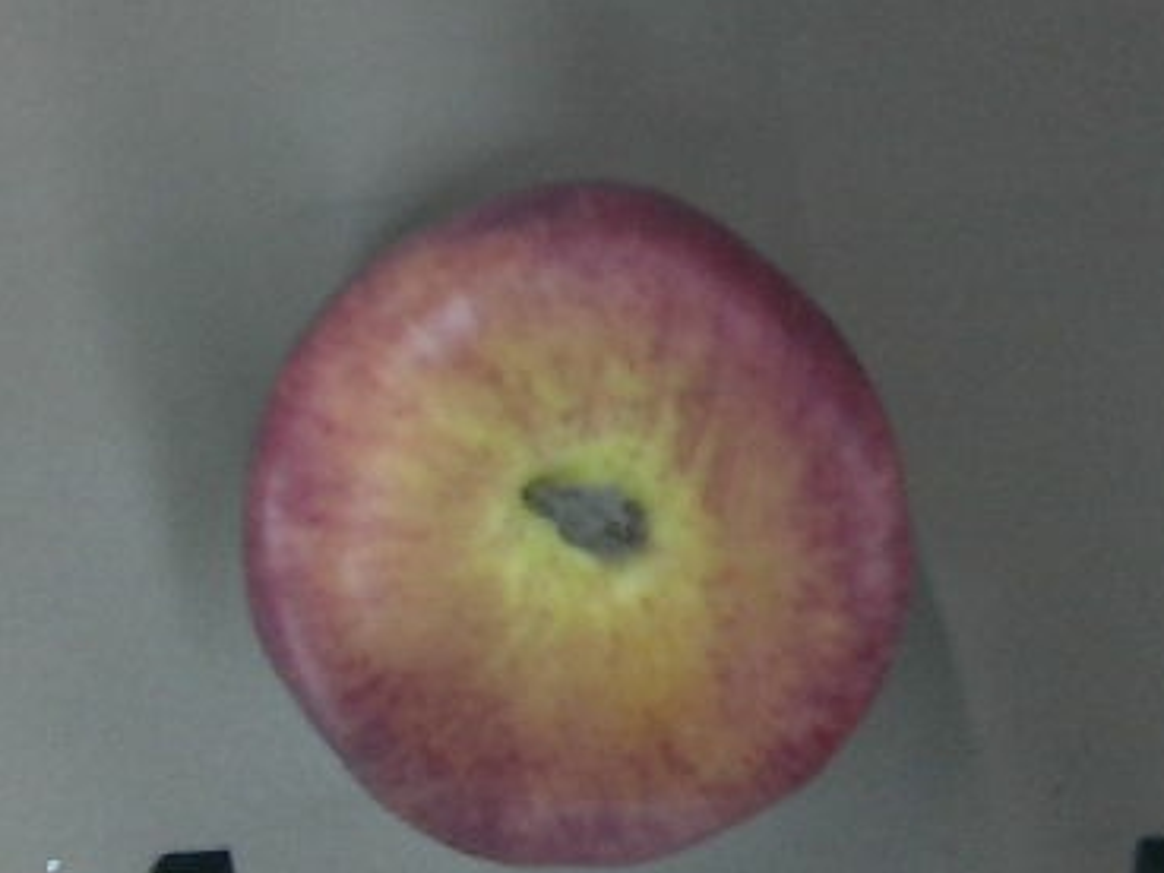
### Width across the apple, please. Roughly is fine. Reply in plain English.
I'd say 7 cm.

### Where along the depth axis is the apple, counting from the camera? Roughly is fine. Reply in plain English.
That's 14 cm.

